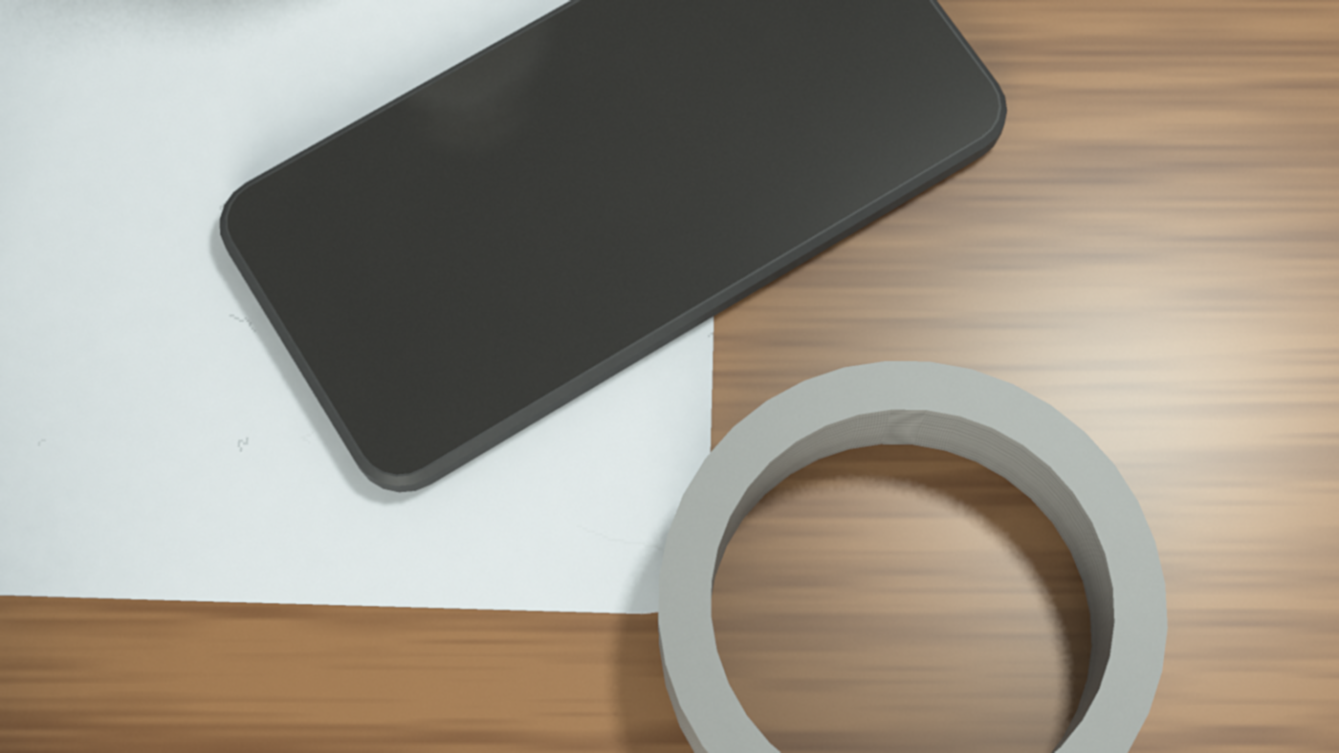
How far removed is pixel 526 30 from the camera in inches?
18.62

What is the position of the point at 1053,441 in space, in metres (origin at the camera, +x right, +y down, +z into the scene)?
(0.074, 0.013, 0.428)

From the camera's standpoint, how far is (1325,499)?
45.0cm

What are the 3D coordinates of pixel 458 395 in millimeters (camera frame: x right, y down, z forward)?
(-42, 4, 448)

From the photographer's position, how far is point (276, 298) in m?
0.454

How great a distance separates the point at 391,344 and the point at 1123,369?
150 mm

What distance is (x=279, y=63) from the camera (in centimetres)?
47.9

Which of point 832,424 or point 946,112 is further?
point 946,112

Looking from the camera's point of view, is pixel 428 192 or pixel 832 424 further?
pixel 428 192

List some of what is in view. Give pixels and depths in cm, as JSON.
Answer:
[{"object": "phone", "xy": [589, 204], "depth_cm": 46.0}]

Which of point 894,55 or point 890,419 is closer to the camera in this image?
point 890,419

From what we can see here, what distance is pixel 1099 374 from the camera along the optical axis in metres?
0.458

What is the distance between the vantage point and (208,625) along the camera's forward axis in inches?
17.40

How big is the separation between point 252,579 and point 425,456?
42mm

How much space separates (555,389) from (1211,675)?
14.2cm

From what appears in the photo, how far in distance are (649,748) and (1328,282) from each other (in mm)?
171

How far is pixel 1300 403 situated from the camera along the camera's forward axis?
0.456 meters

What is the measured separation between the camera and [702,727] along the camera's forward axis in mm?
411
